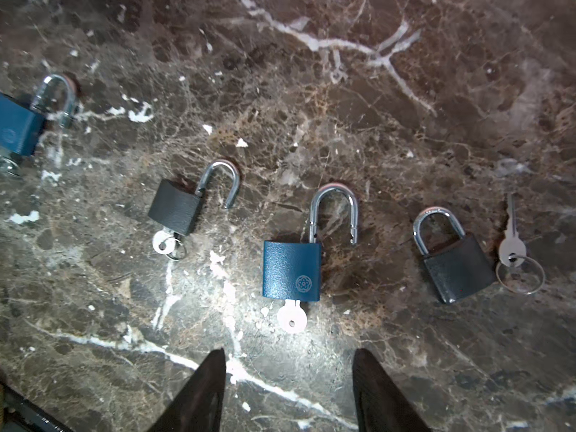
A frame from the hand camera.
please estimate depth for the spot at column 36, row 190
Give it in inches. Tell me briefly.
=> Maybe 8.0 inches.
What is the distance between the key at column 291, row 317 and the spot at column 55, row 269, measured point to point, in inches? Tell me briefly.
=> Best guess: 8.0 inches.
In this picture, how far from the camera is the key at column 291, row 317, in inches? Tell me briefly.
=> 6.2 inches.
How distant is the spot at column 469, row 330 from the spot at column 36, row 190, in inches? Answer in a sentence.
=> I get 13.4 inches.
How far does the marble bench at column 430, row 94 lie from the point of view of this shot, in inches? Tell me briefly.
=> Depth: 6.0 inches.
Need depth of the closed black padlock at column 458, row 268 from the camera. Give it in inches. Tell me briefly.
=> 5.3 inches, roughly.
How far is it from the spot at column 350, row 416 over to the closed black padlock at column 458, row 268, in inches? Tell me briefly.
=> About 4.4 inches.
